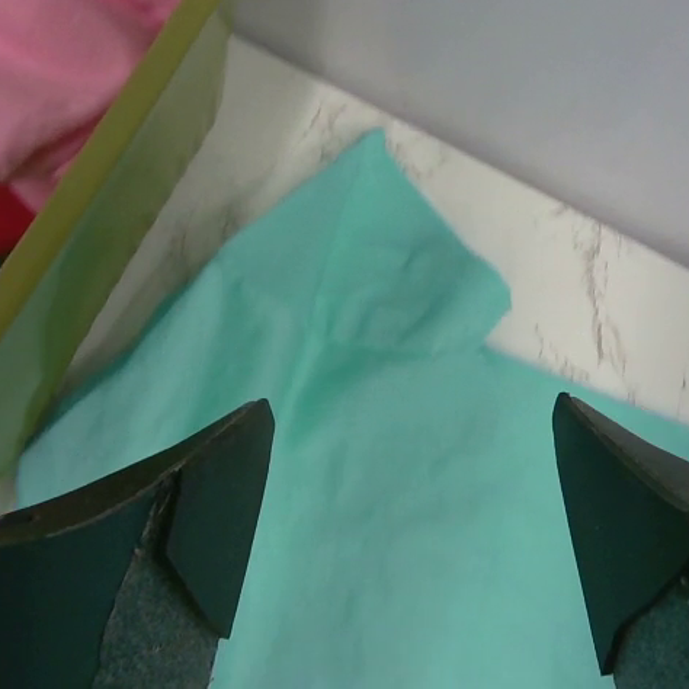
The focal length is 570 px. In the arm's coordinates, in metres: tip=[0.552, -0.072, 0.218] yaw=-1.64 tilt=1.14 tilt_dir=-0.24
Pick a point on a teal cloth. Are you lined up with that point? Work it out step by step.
Teal cloth: at (413, 564)
Going straight down, the gripper lands at: (299, 449)
Offset right in the picture ≈ 0.071 m
Offset up in the picture ≈ -0.066 m
Picture right, in the arm's axes = (cos(yaw), sin(yaw)) = (cos(-1.64), sin(-1.64)) = (-0.069, -0.998)
Picture up, in the arm's axes = (-sin(yaw), cos(yaw)) = (0.998, -0.069)
Move = offset right * picture right + offset up * picture up = 0.071 * (-0.069, -0.998) + (-0.066) * (0.998, -0.069) = (-0.071, -0.066) m
Goal = tip + move = (0.552, -0.072) + (-0.071, -0.066) = (0.481, -0.138) m
Distance to move = sqrt((-0.071)^2 + (-0.066)^2) = 0.097 m
Lined up (within 0.02 m)? 0.097 >= 0.02, so no
